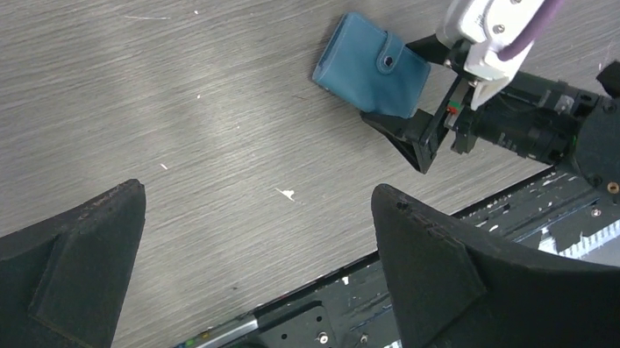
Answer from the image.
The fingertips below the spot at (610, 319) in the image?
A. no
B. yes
A.
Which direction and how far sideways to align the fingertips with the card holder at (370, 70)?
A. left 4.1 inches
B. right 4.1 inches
B.
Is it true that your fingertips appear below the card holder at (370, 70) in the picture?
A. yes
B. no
A.
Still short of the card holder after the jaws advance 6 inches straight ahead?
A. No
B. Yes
B.
